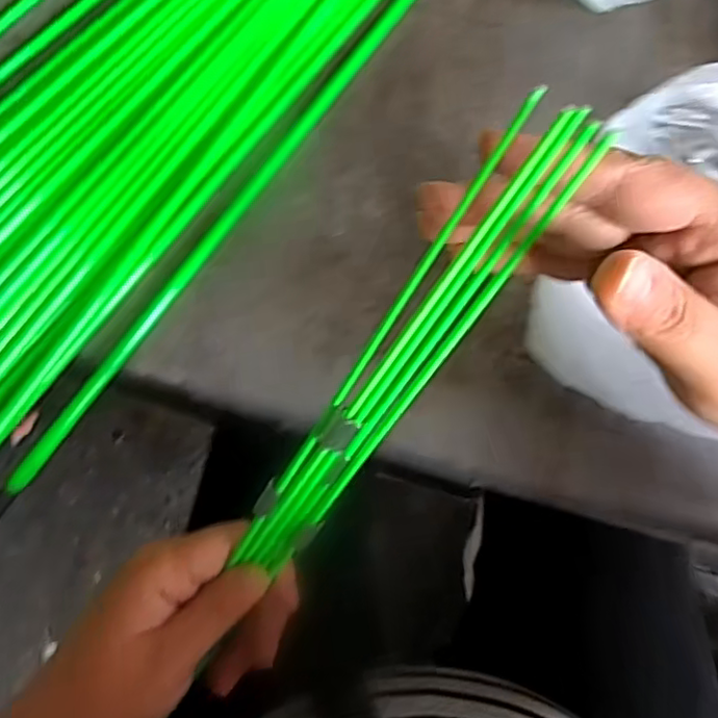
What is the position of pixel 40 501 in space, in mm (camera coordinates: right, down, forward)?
(-500, 209, 1126)

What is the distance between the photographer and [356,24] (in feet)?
1.344

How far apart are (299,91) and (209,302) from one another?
0.146 m

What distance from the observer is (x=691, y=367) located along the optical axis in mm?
176

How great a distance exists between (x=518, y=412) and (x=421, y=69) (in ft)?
0.738

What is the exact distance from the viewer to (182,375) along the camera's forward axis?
36.9 centimetres

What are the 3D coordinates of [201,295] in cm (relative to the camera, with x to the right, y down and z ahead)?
(-8.8, -3.9, 37.6)

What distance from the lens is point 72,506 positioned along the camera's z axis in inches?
44.17

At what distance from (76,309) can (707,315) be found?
1.043 feet

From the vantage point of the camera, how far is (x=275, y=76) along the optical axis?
0.400 m

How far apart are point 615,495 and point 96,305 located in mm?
292

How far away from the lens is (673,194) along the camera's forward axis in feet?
0.572

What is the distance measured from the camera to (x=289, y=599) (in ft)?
1.031

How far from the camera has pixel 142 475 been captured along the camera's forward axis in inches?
45.63

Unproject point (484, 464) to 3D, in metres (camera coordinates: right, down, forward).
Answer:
(0.066, 0.051, 0.360)

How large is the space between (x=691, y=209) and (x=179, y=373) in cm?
27.4

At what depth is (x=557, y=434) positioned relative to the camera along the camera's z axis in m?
0.354

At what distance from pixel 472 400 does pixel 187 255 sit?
179 mm
